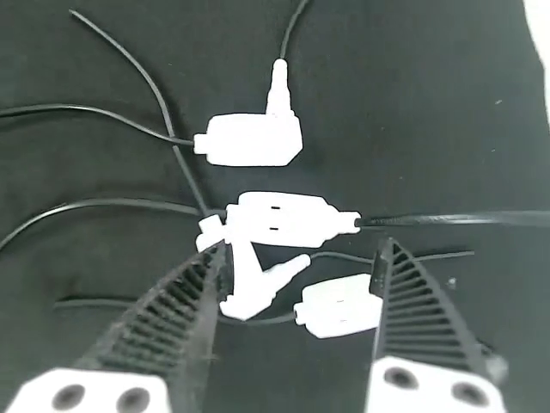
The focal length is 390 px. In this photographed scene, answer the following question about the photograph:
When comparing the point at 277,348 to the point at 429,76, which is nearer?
the point at 277,348

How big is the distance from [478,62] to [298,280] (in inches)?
7.98

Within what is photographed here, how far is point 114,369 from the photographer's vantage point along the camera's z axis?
8.0 cm

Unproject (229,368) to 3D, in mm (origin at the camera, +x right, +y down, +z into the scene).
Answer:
(-24, 97, 227)

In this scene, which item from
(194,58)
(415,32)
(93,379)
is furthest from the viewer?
(415,32)

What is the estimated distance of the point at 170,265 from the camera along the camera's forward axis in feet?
0.717

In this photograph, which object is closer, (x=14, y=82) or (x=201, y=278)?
(x=201, y=278)

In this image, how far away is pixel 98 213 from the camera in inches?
8.24

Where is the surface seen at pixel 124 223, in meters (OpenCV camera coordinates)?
(-0.079, 0.012, 0.213)

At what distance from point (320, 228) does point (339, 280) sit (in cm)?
4.5

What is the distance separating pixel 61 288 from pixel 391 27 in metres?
0.255

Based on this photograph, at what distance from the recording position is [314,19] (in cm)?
24.7

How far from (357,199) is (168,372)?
192mm

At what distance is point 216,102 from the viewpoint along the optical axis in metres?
0.229

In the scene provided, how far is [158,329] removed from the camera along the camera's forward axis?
9.1 centimetres

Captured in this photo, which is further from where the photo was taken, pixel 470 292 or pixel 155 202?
pixel 470 292

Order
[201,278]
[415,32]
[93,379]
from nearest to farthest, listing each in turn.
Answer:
1. [93,379]
2. [201,278]
3. [415,32]

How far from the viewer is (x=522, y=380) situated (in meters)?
0.285

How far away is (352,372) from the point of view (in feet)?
0.814

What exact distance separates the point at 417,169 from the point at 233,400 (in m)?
0.186

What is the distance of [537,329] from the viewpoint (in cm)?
29.0

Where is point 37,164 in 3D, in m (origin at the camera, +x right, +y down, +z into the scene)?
(-0.120, -0.019, 0.202)

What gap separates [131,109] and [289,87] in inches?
3.69
